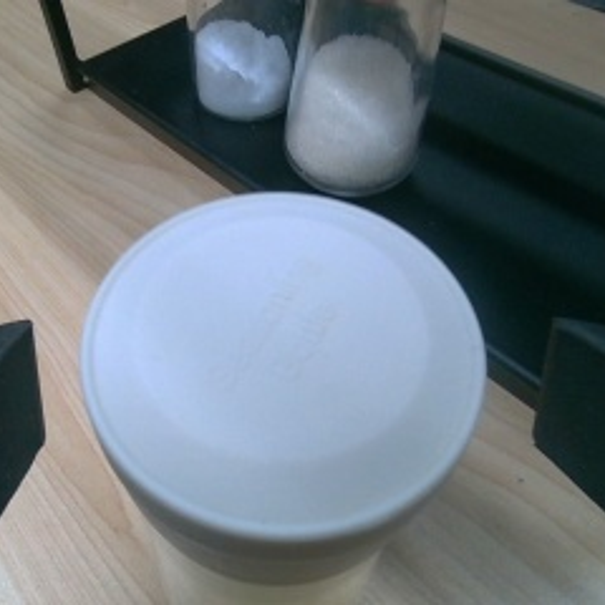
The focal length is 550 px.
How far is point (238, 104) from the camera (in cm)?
28.7
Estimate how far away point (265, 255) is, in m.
0.081
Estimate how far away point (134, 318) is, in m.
0.075
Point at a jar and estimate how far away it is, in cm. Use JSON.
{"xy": [369, 39], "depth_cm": 20.8}
